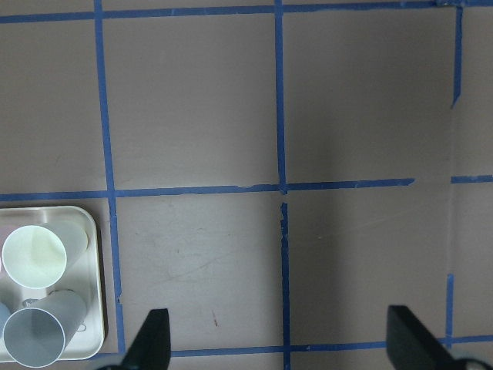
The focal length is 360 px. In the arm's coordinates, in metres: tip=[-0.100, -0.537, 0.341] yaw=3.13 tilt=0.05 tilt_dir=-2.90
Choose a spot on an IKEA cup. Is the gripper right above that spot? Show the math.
IKEA cup: pixel (38, 252)
Going straight down, the gripper lands at: (244, 204)
Gap right in the image: about -0.277 m
Gap up in the image: about -0.057 m
Image right, in the arm's axes = (cos(yaw), sin(yaw)) = (cos(3.13), sin(3.13)) = (-1.000, 0.012)
Image up, in the arm's axes = (-sin(yaw), cos(yaw)) = (-0.012, -1.000)
Move = gap right * image right + gap up * image up = -0.277 * (-1.000, 0.012) + (-0.057) * (-0.012, -1.000) = (0.278, 0.054) m
New position = tip + move = (-0.100, -0.537) + (0.278, 0.054) = (0.178, -0.483) m
Length of the move = sqrt(0.278^2 + 0.054^2) = 0.283 m
Lined up (within 0.02 m)? 0.283 >= 0.02, so no
